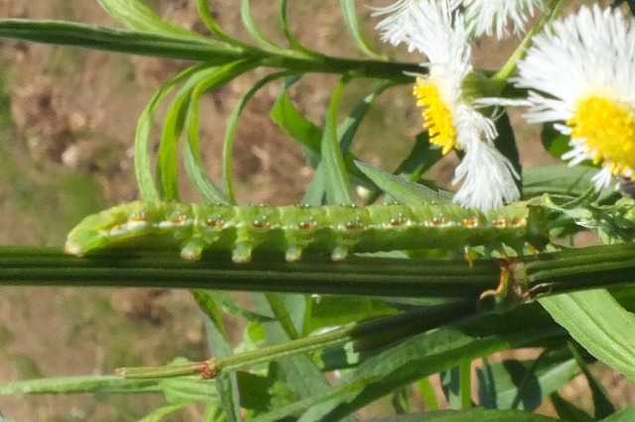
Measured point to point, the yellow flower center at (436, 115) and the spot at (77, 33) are 3.4 cm apart.
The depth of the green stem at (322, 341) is 8.1 cm.
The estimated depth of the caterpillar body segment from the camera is 8.8 cm.
